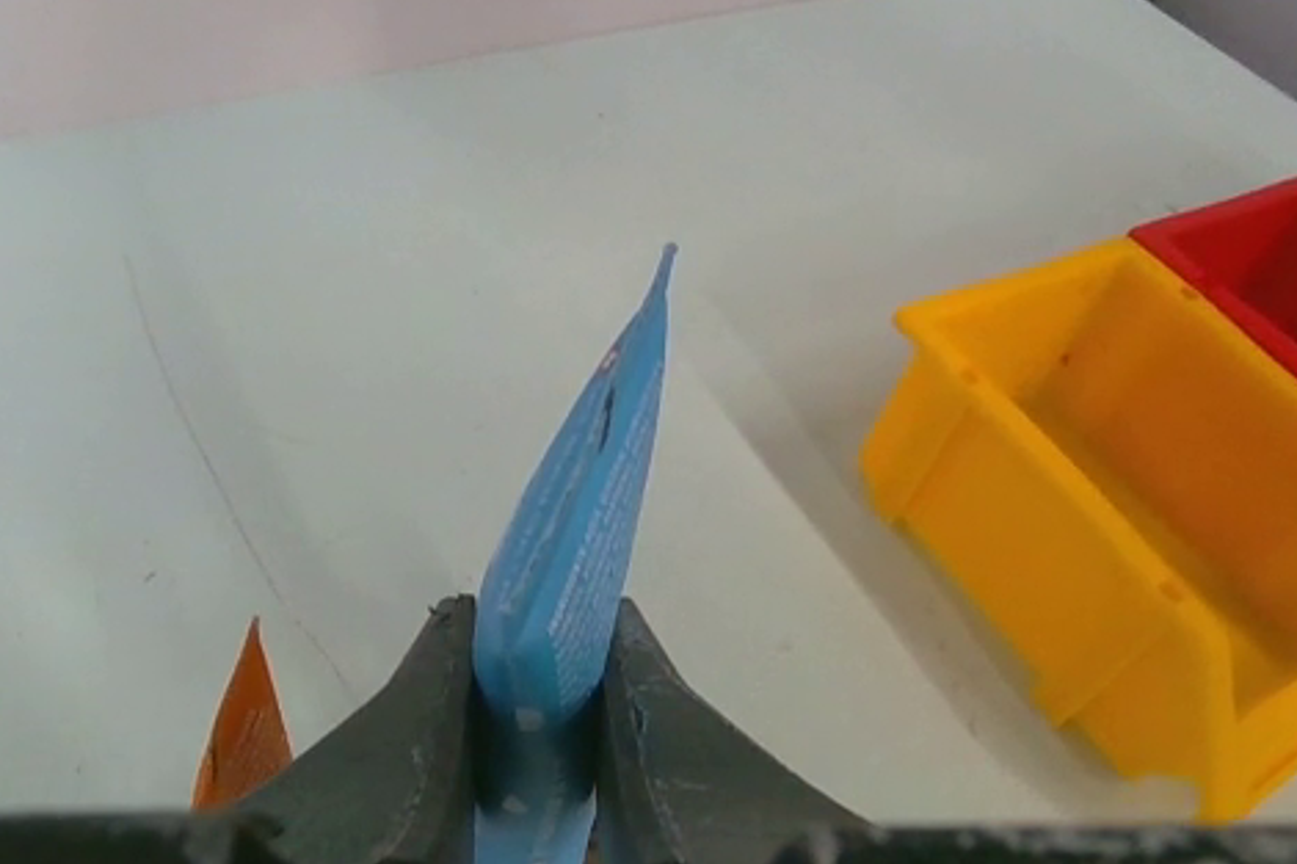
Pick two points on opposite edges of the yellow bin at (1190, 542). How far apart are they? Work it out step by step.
Physical span ≈ 13.3 cm
Opposite edges: (1030, 660), (1272, 363)
Span in the image = √((1272 - 1030)² + (660 - 363)²) = 383 px
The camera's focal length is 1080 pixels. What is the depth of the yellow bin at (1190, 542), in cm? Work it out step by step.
Depth = focal length · physical span / span in the image = 1080 · 13.3 / 383 = 37.5 cm
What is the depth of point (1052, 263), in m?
0.39
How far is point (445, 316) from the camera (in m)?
0.44
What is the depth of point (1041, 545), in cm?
33.8
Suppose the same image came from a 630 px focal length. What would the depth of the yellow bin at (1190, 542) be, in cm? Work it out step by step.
Depth = focal length · physical span / span in the image = 630 · 13.3 / 383 = 21.9 cm
